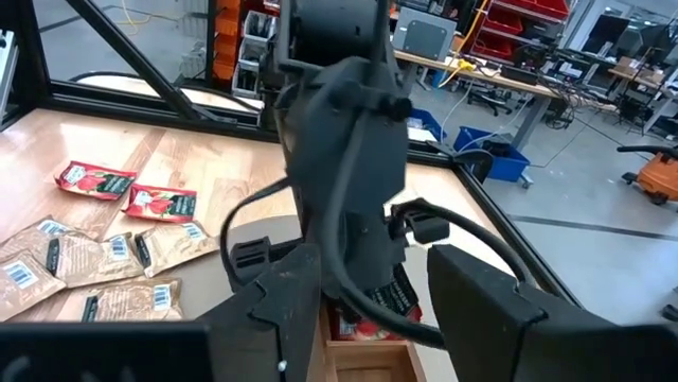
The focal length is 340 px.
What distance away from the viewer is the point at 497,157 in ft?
8.734

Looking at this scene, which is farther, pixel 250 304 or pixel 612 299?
pixel 612 299

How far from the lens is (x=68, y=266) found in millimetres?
302

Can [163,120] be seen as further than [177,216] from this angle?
Yes

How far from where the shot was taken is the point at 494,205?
1.923 ft

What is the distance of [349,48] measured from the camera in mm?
227

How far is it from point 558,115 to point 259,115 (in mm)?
4448

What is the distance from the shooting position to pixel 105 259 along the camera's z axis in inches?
12.41

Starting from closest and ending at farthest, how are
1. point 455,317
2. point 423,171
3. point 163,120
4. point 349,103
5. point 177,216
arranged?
point 455,317 → point 349,103 → point 177,216 → point 163,120 → point 423,171

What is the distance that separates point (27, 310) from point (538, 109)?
10.276 ft

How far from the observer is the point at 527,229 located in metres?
2.201

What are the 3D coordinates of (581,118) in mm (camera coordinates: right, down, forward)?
(3180, -984, 4475)

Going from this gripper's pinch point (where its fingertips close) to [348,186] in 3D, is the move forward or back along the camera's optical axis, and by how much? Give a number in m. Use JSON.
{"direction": "forward", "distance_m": 0.071}

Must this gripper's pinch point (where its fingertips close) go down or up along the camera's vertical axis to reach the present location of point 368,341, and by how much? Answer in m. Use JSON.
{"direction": "down", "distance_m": 0.101}

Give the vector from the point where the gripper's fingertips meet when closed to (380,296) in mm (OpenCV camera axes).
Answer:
(22, 66, 169)

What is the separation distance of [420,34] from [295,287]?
2.233 metres

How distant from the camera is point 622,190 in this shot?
3143mm

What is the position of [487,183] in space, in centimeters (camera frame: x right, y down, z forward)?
(113.3, -7.5, 262.5)

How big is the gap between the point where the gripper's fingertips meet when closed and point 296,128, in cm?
9.0

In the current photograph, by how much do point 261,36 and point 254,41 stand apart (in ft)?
0.161

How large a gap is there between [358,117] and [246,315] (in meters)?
0.132

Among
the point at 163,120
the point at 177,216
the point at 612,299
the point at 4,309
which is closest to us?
the point at 4,309

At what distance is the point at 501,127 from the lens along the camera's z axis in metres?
3.546

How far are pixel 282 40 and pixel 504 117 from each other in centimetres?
428.2

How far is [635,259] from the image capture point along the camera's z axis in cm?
221.2

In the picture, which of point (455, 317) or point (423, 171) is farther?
point (423, 171)

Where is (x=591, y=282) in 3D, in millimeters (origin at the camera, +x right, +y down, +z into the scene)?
(1412, 505, 1901)
